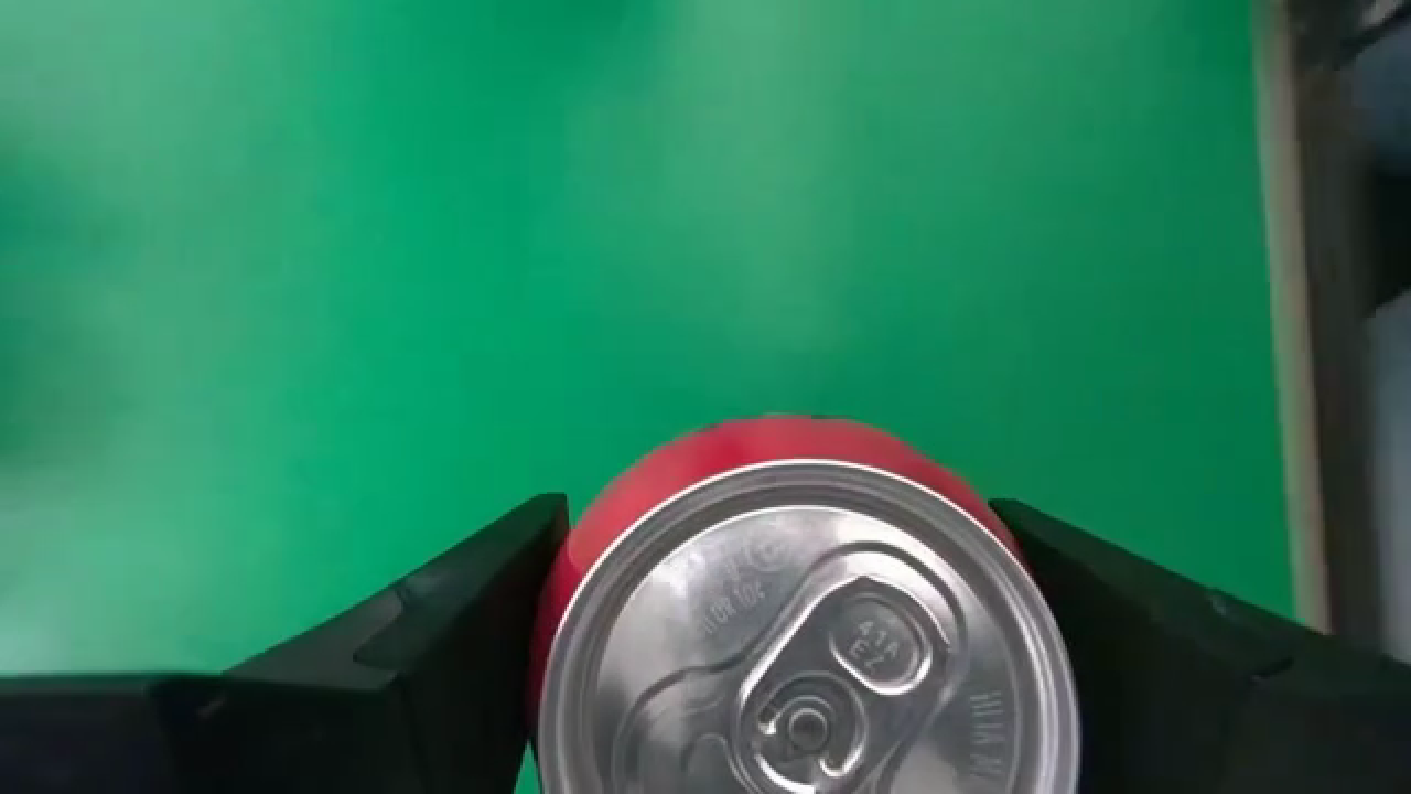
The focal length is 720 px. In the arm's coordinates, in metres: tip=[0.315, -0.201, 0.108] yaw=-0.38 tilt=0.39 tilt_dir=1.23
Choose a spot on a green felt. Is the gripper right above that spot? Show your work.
Green felt: pixel (433, 243)
Going straight down, the gripper lands at: (777, 528)
Error right in the image ≈ -0.099 m
Error up in the image ≈ 0.075 m
Image right, in the arm's axes = (cos(yaw), sin(yaw)) = (cos(-0.38), sin(-0.38)) = (0.929, -0.371)
Image up, in the arm's axes = (-sin(yaw), cos(yaw)) = (0.371, 0.929)
Move = error right × image right + error up × image up = -0.099 × (0.929, -0.371) + 0.075 × (0.371, 0.929) = (-0.064, 0.106) m
Target = tip + move = (0.315, -0.201) + (-0.064, 0.106) = (0.251, -0.095) m
Distance to move = √((-0.064)² + 0.106²) = 0.124 m
Lined up (within 0.02 m)? 0.124 ≥ 0.02, so no
